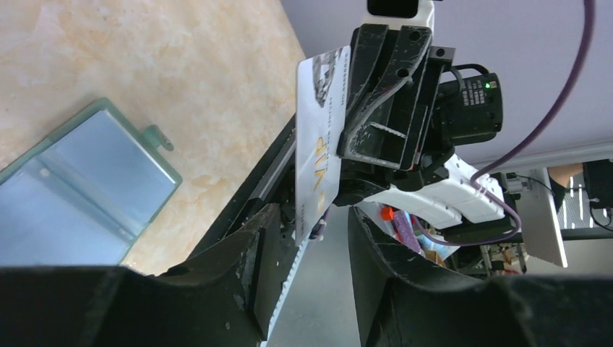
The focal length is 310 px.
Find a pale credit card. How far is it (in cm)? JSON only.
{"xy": [322, 75], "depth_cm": 12.5}
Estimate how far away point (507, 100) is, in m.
0.626
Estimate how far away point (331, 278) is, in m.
0.560
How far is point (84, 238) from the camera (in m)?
0.236
